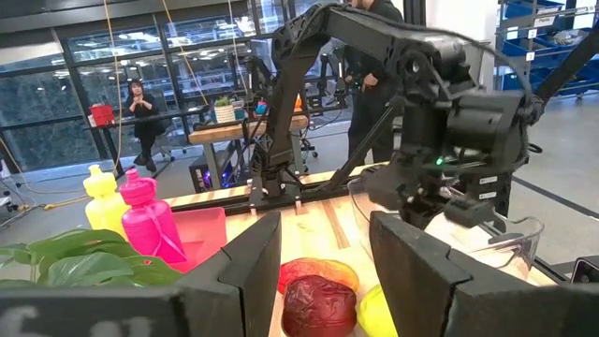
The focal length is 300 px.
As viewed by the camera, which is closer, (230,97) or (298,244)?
(298,244)

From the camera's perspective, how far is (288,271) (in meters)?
0.425

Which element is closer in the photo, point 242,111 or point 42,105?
point 242,111

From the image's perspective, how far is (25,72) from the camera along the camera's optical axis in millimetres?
3974

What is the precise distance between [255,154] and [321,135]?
336.6cm

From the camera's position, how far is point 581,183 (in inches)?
89.69

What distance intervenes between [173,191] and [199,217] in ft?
9.348

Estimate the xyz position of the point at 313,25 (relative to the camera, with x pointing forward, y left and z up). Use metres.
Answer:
(0.460, -0.018, 0.222)

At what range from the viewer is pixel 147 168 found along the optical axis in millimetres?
4023

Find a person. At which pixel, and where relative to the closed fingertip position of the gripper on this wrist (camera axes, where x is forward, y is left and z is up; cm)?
(145, 118), offset (377.5, 201.9, 70.2)

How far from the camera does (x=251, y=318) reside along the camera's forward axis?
0.064 m

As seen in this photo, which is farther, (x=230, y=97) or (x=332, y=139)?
(x=332, y=139)

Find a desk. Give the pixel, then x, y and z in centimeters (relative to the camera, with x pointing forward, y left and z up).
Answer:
[234,131], at (190.5, 42.0, 25.0)

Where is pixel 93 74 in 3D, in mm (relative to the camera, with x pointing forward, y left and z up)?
(4018, 2791, 1299)

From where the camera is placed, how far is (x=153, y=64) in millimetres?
3987

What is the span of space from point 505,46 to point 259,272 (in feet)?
15.344

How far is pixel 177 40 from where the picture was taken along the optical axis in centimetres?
392.3

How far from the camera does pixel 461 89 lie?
34.9cm

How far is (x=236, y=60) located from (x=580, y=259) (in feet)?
13.582
